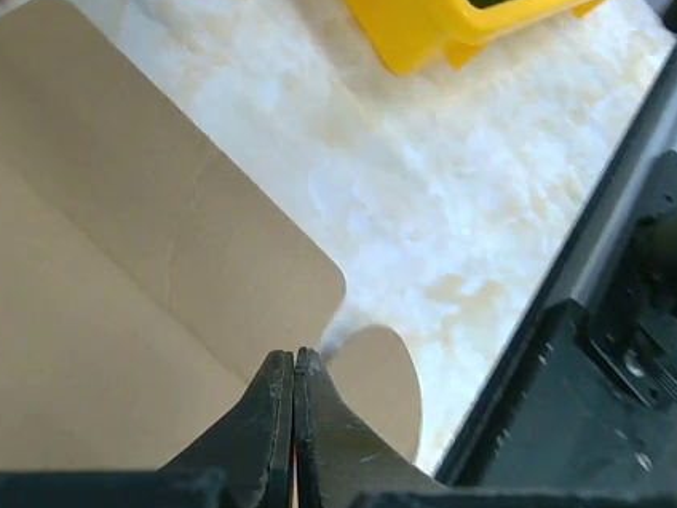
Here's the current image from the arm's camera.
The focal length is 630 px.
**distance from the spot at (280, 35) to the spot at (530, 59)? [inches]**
7.4 in

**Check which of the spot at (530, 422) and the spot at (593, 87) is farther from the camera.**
the spot at (593, 87)

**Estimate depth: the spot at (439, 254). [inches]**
12.4 in

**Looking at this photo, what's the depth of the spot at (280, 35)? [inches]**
12.0 in

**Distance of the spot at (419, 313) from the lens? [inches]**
11.6 in

